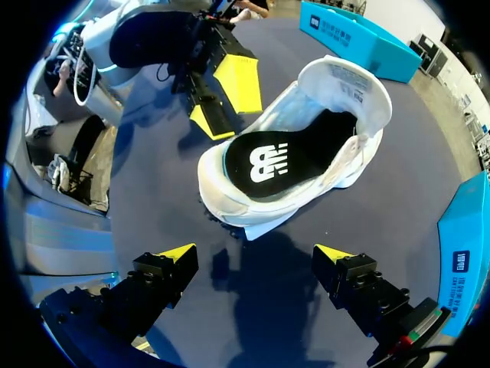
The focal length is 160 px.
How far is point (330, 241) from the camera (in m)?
0.19
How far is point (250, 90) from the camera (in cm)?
9.3
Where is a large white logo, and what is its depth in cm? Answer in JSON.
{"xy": [266, 159], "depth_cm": 14.0}
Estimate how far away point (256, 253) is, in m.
0.19
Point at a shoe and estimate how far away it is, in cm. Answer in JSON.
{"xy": [347, 116], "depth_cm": 11.5}
